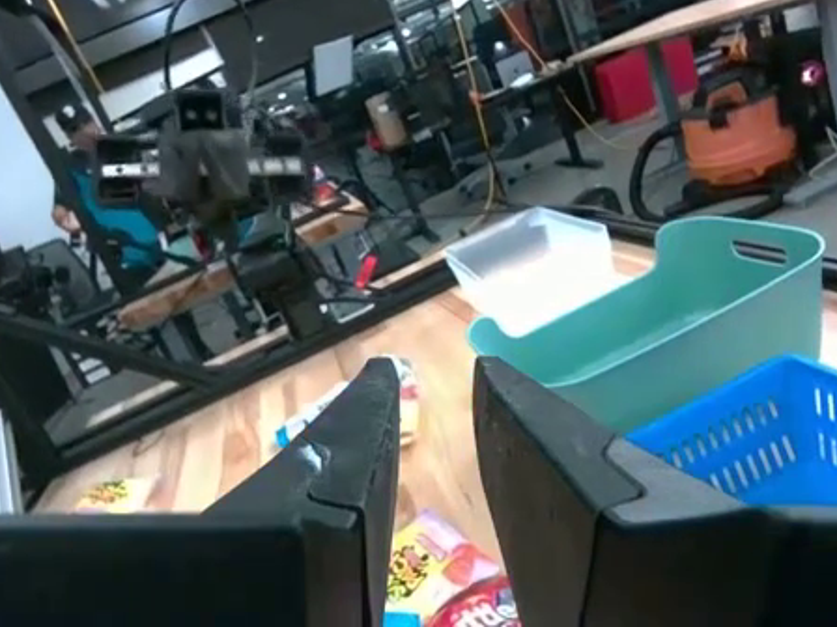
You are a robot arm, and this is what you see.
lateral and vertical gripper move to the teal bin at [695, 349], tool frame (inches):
right 5.9, down 3.4
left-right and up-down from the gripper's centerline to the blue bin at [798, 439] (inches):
right 7.5, down 4.7
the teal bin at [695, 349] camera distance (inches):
12.7
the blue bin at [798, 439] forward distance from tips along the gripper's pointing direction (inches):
6.3
